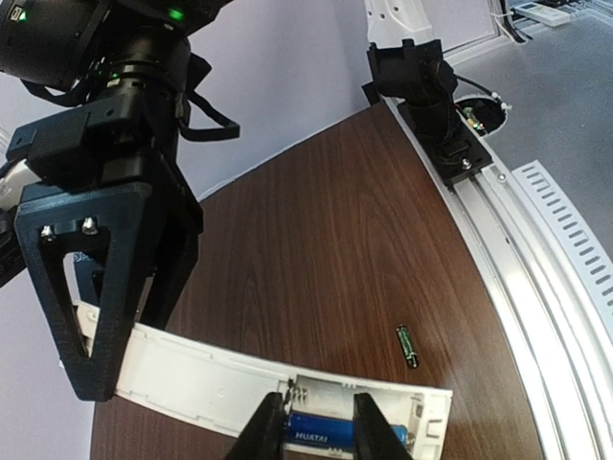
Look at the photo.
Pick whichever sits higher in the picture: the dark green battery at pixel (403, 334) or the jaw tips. the dark green battery at pixel (403, 334)
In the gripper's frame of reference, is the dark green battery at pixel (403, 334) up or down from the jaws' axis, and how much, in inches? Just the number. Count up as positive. -4.5
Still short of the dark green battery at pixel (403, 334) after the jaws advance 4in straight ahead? yep
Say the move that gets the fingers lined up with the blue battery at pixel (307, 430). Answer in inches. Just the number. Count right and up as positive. (-0.1, -0.3)
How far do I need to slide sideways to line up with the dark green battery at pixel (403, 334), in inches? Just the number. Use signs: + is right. +3.2
